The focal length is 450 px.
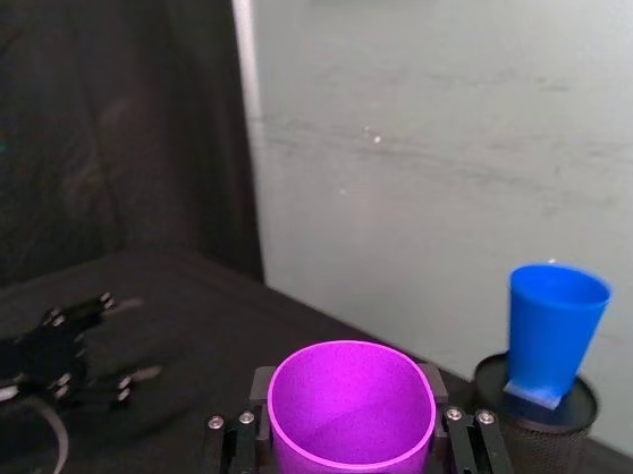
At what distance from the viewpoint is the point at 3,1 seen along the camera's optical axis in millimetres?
623

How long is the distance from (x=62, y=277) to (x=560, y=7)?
2.687 feet

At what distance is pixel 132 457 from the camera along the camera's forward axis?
0.393 meters

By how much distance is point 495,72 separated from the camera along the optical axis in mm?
622

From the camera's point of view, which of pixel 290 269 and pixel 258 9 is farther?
pixel 290 269

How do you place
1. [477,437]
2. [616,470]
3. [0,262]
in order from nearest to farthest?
[477,437]
[616,470]
[0,262]

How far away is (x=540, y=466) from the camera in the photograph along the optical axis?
300 millimetres

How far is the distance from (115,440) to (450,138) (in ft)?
1.973

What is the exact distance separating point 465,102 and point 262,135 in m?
0.508

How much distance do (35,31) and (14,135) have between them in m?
0.159

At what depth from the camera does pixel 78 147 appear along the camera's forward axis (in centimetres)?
74.5

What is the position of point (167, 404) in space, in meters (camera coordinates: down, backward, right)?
(0.173, -0.456, -0.154)

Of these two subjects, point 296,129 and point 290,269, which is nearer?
point 296,129

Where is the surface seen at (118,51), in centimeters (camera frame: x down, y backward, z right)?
(-32.0, -76.3, -34.1)

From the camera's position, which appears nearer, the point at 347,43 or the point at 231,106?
the point at 347,43

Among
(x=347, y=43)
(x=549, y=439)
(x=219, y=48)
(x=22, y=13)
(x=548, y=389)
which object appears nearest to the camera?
(x=549, y=439)

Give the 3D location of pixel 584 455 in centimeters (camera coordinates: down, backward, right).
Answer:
(18.9, -38.3, 23.2)

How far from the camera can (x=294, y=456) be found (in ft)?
0.413

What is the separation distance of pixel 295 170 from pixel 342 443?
33.64 inches

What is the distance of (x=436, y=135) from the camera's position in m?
0.718

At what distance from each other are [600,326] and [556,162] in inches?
9.35

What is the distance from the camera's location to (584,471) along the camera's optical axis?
369mm

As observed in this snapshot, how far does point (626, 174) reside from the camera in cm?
54.7
